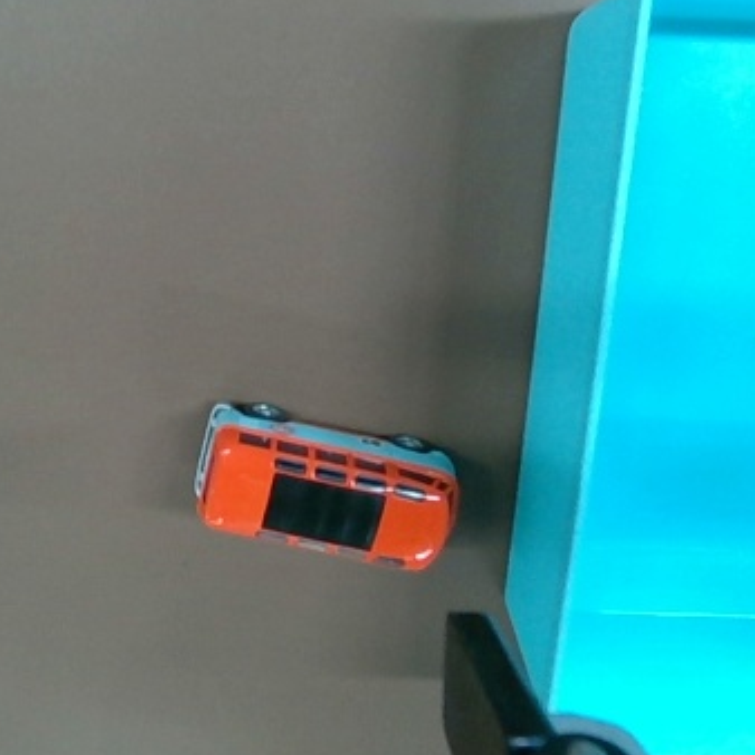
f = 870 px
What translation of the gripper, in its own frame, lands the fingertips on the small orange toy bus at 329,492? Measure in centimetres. In gripper coordinates, the offset from the fingertips to the small orange toy bus at 329,492 is 4.5 centimeters to the right, 4.2 centimeters down and 21.1 centimeters forward.
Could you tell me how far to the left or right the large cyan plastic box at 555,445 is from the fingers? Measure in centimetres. Roughly 14.1 centimeters to the right for the large cyan plastic box at 555,445.
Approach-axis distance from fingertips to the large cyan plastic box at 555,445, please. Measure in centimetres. Estimated 20.4 centimeters.
